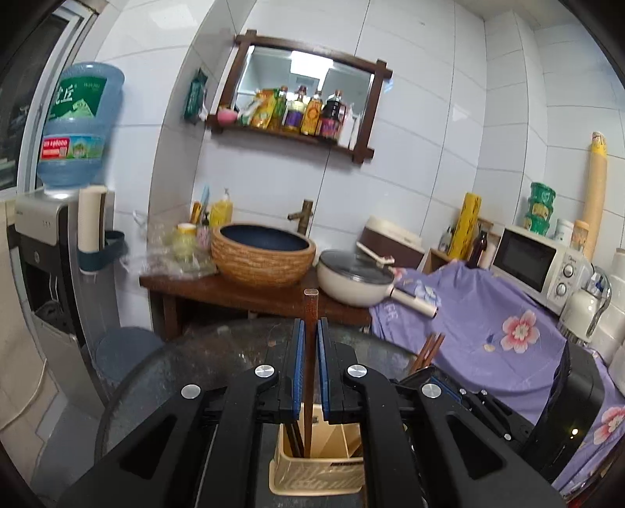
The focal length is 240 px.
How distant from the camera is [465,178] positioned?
1142mm

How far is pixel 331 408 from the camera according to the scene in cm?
6.6

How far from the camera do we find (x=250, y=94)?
0.891m

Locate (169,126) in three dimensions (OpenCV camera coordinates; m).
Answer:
(-0.468, -0.449, 0.587)

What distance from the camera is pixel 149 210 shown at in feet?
2.094

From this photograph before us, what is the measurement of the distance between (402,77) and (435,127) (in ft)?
1.087

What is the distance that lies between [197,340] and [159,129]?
0.634 meters

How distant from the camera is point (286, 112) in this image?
2.853ft

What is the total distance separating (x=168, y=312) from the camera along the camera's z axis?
713 mm

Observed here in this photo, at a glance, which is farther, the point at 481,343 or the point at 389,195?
the point at 389,195

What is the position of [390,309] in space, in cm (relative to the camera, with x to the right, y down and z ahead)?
(27.8, 16.5, 81.5)

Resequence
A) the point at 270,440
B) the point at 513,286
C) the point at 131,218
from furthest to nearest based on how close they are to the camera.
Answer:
1. the point at 513,286
2. the point at 131,218
3. the point at 270,440

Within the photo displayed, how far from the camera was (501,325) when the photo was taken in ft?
2.207

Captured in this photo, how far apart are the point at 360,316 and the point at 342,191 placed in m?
0.609

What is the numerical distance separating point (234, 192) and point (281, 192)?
0.217 meters

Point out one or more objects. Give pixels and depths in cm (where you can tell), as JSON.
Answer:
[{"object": "blue water jug", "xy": [76, 129]}, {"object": "purple flowered cloth", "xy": [488, 321], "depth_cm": 73.3}, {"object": "brass tap", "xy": [303, 215], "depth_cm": 101.3}, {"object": "glass lid", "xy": [354, 275]}, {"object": "white microwave", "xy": [541, 262]}]

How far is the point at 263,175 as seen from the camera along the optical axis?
102.7 cm
